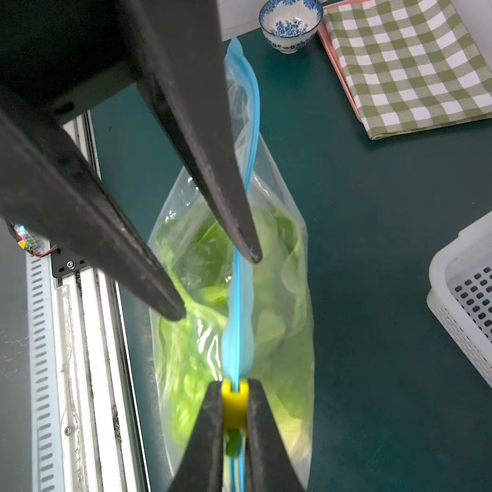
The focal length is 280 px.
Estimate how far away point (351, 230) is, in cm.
42.7
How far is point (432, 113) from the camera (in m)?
0.469
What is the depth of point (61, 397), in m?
0.388
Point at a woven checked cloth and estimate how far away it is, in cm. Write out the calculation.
Position in the image: (421, 83)
Endpoints: (348, 85), (472, 38)
Apparent span = sqrt((472 - 348)**2 + (85 - 38)**2) = 133 px
Actual span ~ 23.4 cm
Distance = focal length * actual span / apparent span = 280 * 23.4 / 133 = 49.3 cm
